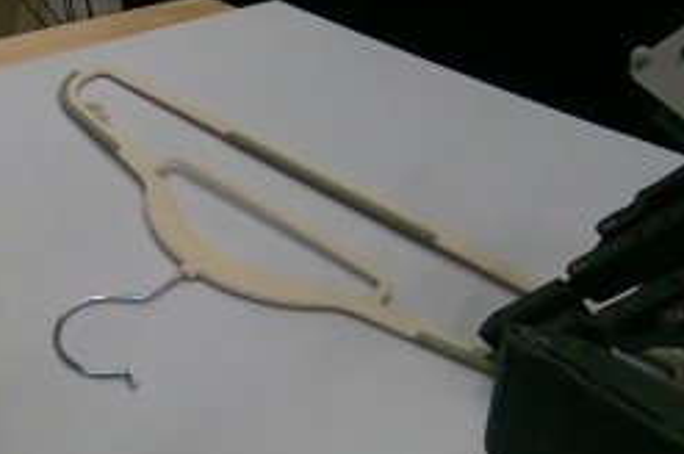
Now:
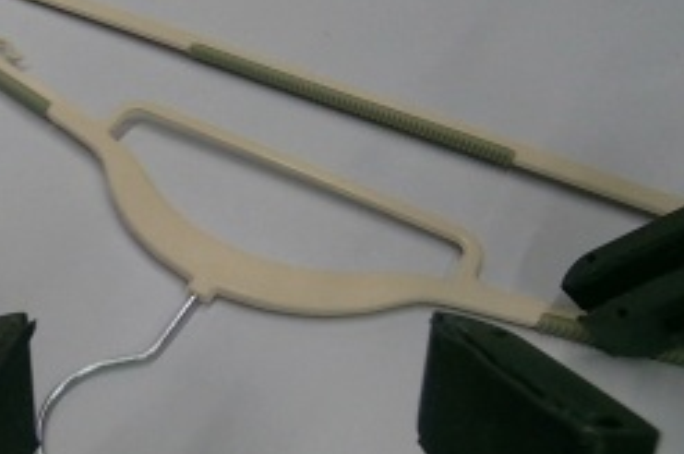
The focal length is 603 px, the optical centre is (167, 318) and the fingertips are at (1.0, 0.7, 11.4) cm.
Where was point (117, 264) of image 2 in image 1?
[137, 247]
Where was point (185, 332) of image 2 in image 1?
[171, 293]
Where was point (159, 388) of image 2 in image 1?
[143, 321]
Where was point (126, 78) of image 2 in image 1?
[177, 143]
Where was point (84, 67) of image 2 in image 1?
[149, 130]
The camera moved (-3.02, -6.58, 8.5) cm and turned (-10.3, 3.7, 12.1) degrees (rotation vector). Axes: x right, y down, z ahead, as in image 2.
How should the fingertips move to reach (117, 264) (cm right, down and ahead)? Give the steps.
Same point in image 1: (137, 247)
Lens distortion: small
Without the rotation = (137, 247) rotated by (10.3, -3.7, -12.1) degrees = (69, 146)
Shift in y = 146 - 264 = -118 px
Pixels from centre = 146 - 318 = -172 px
Depth = (focal length * move down - pixels from centre * move ahead) / shift = (603 * (-6.58) - (-172) * 8.5) / (-118) = (-3967.74 - (-1462)) / (-118) = -2505.74 / (-118) = 21.2 cm
Right of the camera = (x - centre x) * depth / focal length = (117 - 167) * 21.2 / 603 = -1.8 cm
Down from the camera = (y - centre y) * depth / focal length = (264 - 318) * 21.2 / 603 = -1.9 cm
Offset = (right, down, depth) - fingertips = (-1.8, -1.9, 21.2) - (1.0, 0.7, 11.4) = (-2.8, -2.6, 9.8) cm
Between the fingers? no
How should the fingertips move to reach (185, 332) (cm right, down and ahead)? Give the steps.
Same point in image 1: (171, 293)
Lens distortion: small
Without the rotation = (171, 293) rotated by (10.3, -3.7, -12.1) degrees = (115, 187)
Shift in y = 187 - 332 = -145 px
Pixels from centre = 187 - 318 = -131 px
Depth = (focal length * move down - pixels from centre * move ahead) / shift = (603 * (-6.58) - (-131) * 8.5) / (-145) = (-3967.74 - (-1113.5)) / (-145) = -2854.24 / (-145) = 19.7 cm
Right of the camera = (x - centre x) * depth / focal length = (185 - 167) * 19.7 / 603 = 0.6 cm
Down from the camera = (y - centre y) * depth / focal length = (332 - 318) * 19.7 / 603 = 0.5 cm
Offset = (right, down, depth) - fingertips = (0.6, 0.5, 19.7) - (1.0, 0.7, 11.4) = (-0.4, -0.2, 8.3) cm
Between the fingers? no
